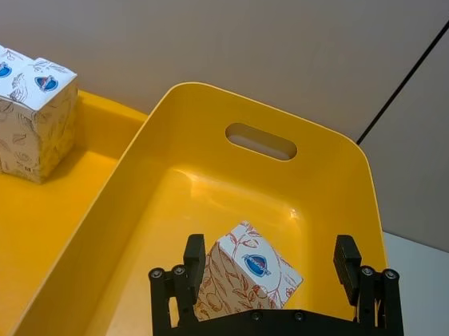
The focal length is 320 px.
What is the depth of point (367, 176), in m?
0.300
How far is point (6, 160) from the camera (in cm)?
28.2
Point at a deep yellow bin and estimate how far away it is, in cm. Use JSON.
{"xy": [181, 181], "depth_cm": 36.6}
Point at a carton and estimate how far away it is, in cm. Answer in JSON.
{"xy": [36, 96], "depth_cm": 24.4}
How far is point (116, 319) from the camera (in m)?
0.256
